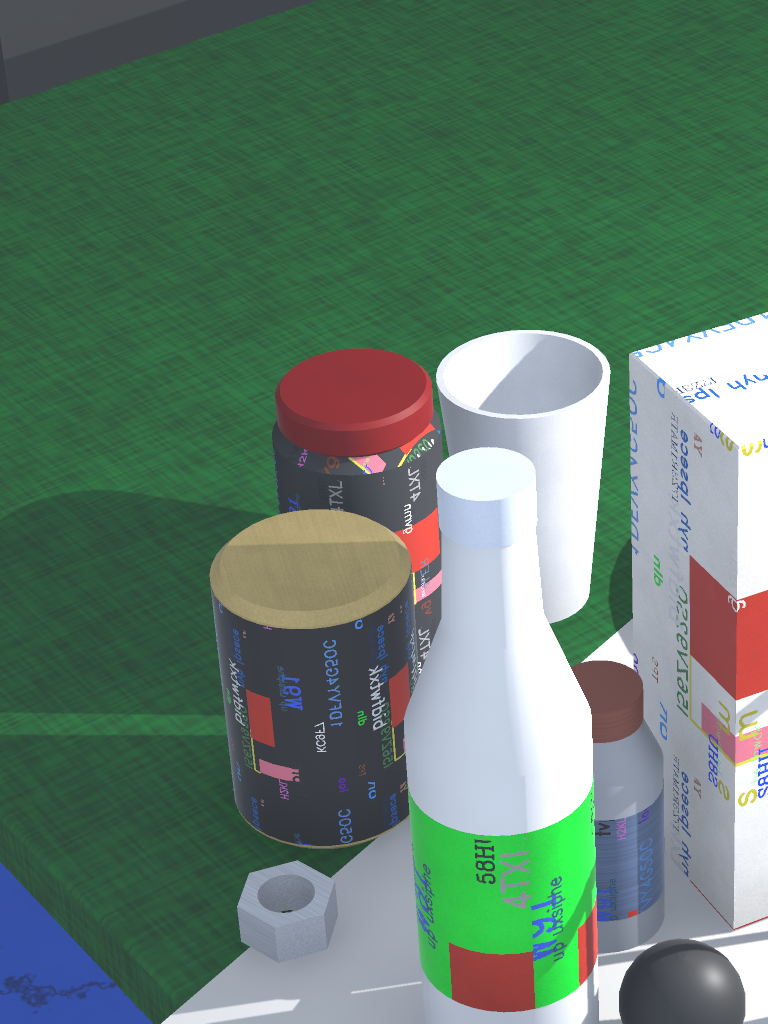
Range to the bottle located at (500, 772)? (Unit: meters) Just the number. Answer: 0.880
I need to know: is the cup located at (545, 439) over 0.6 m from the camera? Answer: Yes
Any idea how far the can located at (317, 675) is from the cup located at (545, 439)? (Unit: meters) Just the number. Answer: 0.161
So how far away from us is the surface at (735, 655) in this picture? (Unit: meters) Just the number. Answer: 0.952
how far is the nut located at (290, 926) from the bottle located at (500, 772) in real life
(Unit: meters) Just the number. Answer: 0.164
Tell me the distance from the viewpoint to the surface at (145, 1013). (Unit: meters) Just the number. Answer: 1.041
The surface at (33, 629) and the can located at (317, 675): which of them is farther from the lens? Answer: surface at (33, 629)
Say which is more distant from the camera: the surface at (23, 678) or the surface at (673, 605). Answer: surface at (23, 678)
